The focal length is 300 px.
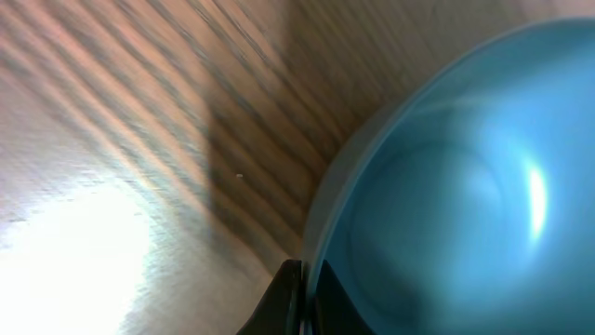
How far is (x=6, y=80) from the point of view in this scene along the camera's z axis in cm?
10.4

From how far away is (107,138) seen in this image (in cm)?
11.6

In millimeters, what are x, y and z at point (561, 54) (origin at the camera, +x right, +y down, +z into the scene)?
(106, -46, 121)

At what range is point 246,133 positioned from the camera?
131 mm

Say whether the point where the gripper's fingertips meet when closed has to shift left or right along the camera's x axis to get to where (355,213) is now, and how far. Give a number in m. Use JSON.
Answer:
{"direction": "right", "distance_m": 0.026}

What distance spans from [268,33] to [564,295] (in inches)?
7.09

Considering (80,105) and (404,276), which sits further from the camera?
(404,276)

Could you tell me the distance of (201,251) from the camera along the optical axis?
0.13 m

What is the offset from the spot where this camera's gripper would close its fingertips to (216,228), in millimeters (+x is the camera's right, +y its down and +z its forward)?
(-36, -7, 39)

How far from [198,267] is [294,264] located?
65 millimetres

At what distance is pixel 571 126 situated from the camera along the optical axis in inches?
5.44

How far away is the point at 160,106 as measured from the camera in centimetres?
11.9

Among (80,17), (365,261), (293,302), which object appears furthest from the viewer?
(365,261)

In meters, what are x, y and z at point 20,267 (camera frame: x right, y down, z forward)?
(-0.106, 0.038, 0.114)

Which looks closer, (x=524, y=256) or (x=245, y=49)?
(x=245, y=49)

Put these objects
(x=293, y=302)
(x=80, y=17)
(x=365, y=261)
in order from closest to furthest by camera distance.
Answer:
1. (x=293, y=302)
2. (x=80, y=17)
3. (x=365, y=261)

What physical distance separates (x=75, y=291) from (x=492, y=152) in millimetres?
195

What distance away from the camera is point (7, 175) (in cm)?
10.8

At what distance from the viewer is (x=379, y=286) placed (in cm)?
14.2

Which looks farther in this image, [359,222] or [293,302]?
[359,222]

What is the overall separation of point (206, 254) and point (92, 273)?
0.04 m

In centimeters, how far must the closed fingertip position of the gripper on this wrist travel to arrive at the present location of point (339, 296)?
2.9

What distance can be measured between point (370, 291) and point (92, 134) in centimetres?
13.4

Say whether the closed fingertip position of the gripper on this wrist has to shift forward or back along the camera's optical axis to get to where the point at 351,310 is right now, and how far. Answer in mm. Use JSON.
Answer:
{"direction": "back", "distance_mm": 32}

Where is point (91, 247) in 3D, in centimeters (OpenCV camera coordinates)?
(-8.4, 3.2, 12.0)

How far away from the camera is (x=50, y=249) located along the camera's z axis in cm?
11.5
